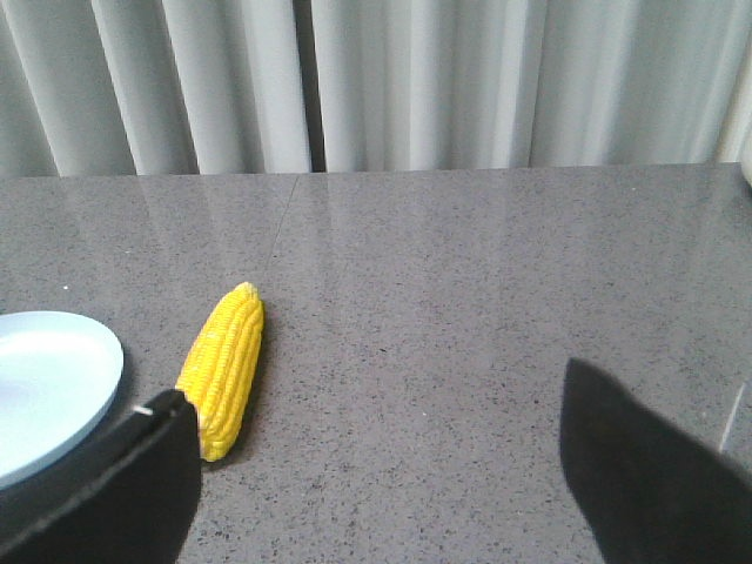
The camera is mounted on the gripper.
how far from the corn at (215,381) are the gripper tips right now 298 mm
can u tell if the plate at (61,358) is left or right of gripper left
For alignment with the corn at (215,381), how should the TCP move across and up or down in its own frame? 110 mm to the left and 137 mm down
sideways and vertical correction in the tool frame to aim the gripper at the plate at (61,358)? 260 mm to the left and 166 mm down
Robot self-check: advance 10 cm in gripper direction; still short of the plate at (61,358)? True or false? true
